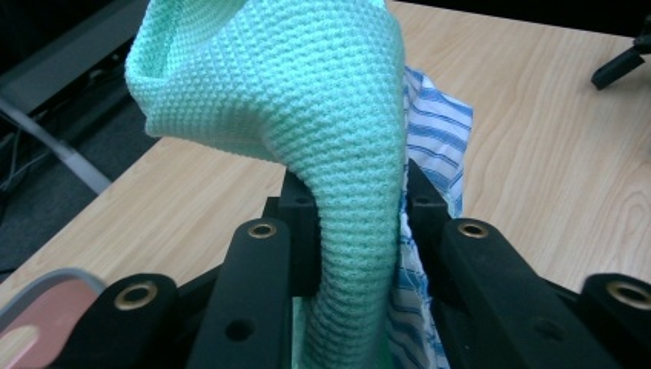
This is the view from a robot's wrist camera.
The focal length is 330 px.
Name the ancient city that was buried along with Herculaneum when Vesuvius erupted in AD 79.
Pompeii
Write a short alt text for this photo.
Robot gripper holding cloths above a wooden table
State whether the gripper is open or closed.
Closed on fabric
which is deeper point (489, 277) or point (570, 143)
point (570, 143)
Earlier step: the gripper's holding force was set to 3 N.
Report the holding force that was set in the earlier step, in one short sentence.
The holding force was set to 3 N.
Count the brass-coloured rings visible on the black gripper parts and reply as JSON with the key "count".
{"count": 4}
